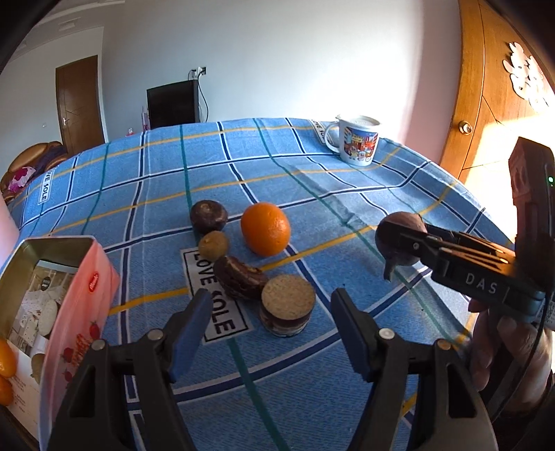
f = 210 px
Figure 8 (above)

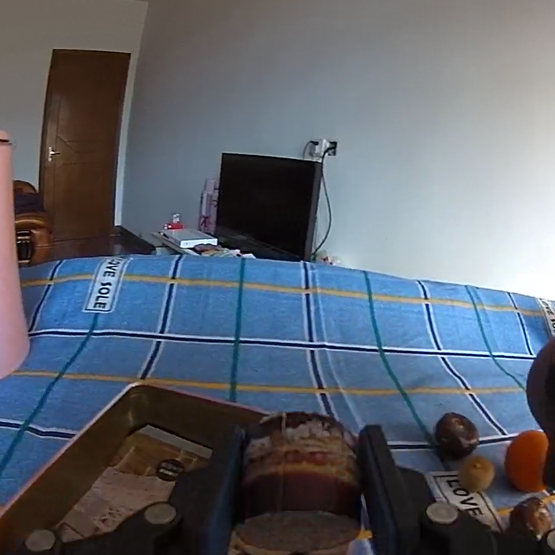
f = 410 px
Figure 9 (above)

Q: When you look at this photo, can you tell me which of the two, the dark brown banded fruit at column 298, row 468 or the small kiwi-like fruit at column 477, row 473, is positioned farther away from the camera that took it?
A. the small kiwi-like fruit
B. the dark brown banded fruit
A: A
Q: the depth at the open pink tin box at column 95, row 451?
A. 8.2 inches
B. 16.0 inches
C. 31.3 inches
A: A
